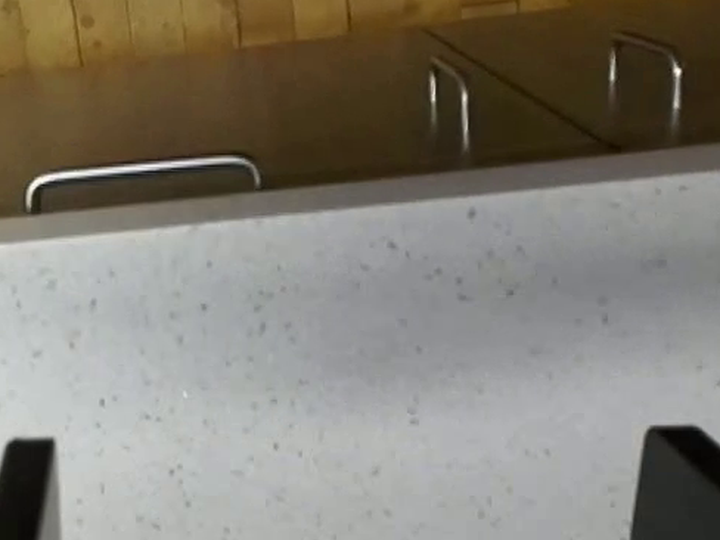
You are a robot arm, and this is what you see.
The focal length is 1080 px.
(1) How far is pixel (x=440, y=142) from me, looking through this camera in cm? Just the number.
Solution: 61
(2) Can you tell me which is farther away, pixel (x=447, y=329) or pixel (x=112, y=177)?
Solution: pixel (x=112, y=177)
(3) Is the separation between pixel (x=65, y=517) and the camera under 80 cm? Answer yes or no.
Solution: yes
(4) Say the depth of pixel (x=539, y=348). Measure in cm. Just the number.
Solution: 39
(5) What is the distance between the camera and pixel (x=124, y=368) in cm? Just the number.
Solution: 36
